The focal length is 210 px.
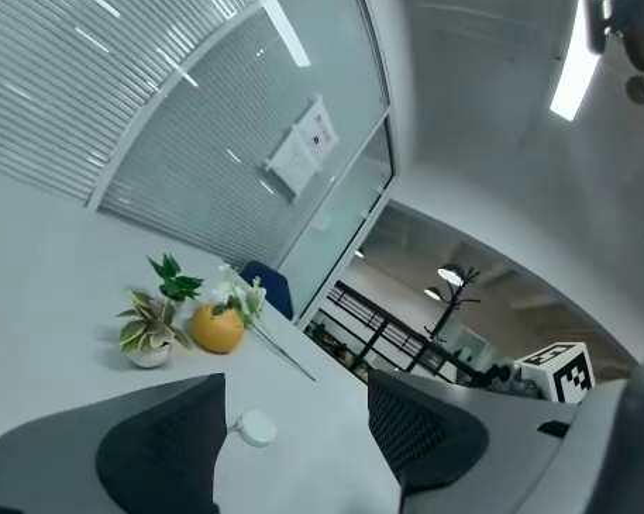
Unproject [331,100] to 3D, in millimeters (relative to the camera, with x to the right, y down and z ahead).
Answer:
(73, -898, 1084)

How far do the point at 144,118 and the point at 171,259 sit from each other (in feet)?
1.76

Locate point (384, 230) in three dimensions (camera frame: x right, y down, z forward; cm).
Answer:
(99.4, -43.1, 338.1)

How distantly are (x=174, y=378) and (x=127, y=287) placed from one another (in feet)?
0.71

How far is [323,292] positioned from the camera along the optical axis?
2288 mm

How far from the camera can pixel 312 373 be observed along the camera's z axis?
0.47 m

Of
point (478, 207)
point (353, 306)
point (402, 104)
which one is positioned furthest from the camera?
point (353, 306)

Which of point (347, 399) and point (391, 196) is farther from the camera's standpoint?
point (391, 196)

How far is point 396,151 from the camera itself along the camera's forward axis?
2.04 metres

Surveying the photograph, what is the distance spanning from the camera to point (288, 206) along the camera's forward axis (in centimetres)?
124.1

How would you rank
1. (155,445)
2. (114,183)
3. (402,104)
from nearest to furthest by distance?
(155,445) → (114,183) → (402,104)

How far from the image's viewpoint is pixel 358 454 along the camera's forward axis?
0.28 metres

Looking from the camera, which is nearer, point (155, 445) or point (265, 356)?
point (155, 445)

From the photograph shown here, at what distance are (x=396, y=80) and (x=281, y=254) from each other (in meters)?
1.68

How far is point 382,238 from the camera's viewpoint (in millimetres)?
3494

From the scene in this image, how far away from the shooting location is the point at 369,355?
2.35 metres

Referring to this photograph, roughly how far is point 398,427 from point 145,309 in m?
0.27

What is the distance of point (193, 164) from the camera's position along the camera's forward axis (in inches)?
27.32

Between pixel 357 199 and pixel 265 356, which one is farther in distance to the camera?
pixel 357 199

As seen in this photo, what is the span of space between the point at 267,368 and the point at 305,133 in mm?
1099

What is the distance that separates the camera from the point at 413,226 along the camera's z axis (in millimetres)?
2930

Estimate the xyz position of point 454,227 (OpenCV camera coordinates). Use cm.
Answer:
(140.7, -32.3, 210.7)

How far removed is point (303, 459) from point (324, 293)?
210.2 centimetres
